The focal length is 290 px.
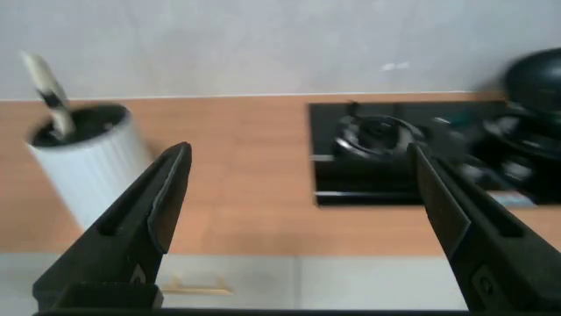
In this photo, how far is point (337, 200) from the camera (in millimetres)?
545

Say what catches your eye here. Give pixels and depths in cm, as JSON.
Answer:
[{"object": "holder", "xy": [83, 171], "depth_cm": 40.2}]

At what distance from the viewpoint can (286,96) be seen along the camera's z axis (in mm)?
903

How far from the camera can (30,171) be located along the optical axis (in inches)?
25.84

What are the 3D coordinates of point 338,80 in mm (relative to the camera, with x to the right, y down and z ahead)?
(188, -245, 897)

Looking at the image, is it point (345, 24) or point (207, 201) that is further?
point (345, 24)

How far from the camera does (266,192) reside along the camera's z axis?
569mm

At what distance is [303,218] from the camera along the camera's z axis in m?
0.516

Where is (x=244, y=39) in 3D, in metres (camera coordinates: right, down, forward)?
(-0.102, -0.345, 0.824)

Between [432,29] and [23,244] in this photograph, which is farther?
[432,29]

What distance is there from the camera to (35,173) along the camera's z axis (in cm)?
64.8

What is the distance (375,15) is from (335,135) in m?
0.360

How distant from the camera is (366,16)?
2.535ft

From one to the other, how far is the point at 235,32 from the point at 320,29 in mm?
242

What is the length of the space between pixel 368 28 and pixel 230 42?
0.395 m

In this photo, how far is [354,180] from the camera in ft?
1.925

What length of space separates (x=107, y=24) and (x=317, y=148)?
0.706m
